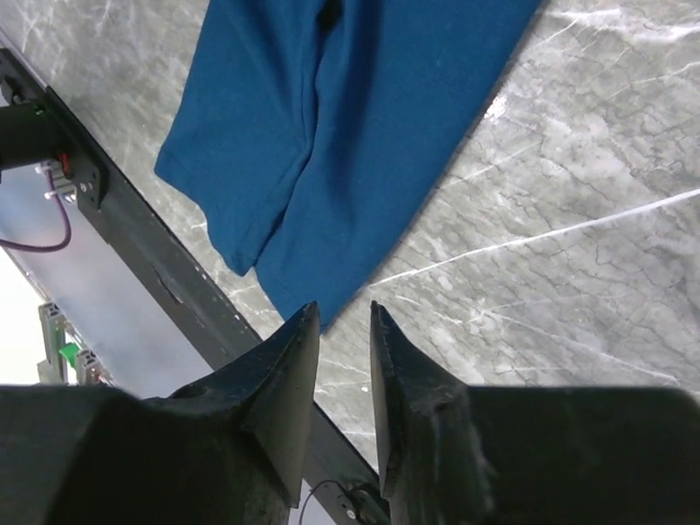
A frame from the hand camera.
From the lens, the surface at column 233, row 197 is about 32.8 centimeters away.
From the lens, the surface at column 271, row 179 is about 29.5 centimeters away.
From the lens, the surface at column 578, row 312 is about 21.3 centimeters away.
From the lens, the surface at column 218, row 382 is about 8.1 centimeters away.
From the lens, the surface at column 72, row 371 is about 87.9 centimeters away.
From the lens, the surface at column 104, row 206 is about 48.7 centimeters away.
